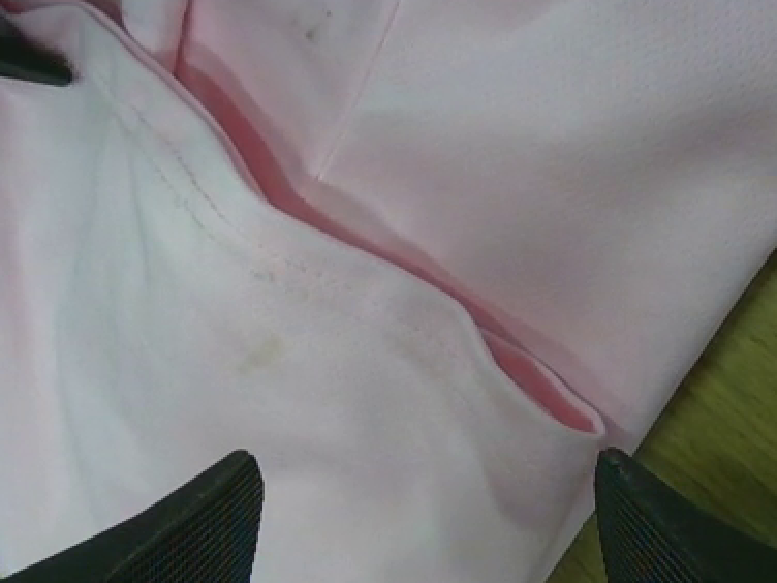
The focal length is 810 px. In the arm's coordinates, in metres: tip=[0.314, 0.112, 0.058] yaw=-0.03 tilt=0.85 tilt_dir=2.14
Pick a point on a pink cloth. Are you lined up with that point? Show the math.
Pink cloth: at (420, 160)
Going straight down, the gripper lands at: (500, 431)
Error right in the image ≈ -0.019 m
Error up in the image ≈ 0.056 m
Image right, in the arm's axes = (cos(yaw), sin(yaw)) = (cos(-0.03), sin(-0.03)) = (1.000, -0.030)
Image up, in the arm's axes = (-sin(yaw), cos(yaw)) = (0.030, 1.000)
Move = error right · image right + error up · image up = -0.019 · (1.000, -0.030) + 0.056 · (0.030, 1.000) = (-0.017, 0.057) m
Target = tip + move = (0.314, 0.112) + (-0.017, 0.057) = (0.297, 0.169) m
Length of the move = √((-0.017)² + 0.057²) = 0.059 m
Lined up (within 0.02 m)? 0.059 ≥ 0.02, so no
